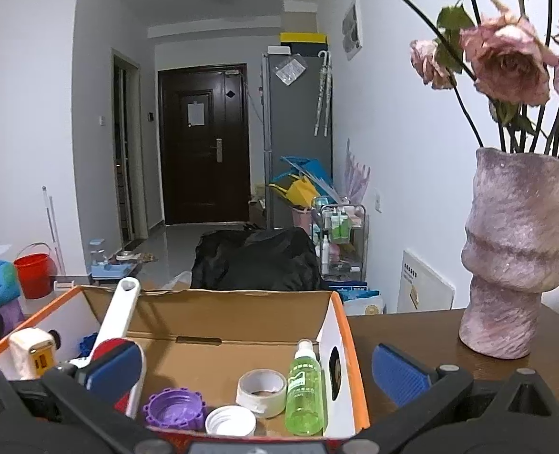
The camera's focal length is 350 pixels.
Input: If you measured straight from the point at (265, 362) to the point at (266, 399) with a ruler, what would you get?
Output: 0.10 m
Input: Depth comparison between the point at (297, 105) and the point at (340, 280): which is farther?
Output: the point at (297, 105)
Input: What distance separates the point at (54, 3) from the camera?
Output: 1.99 m
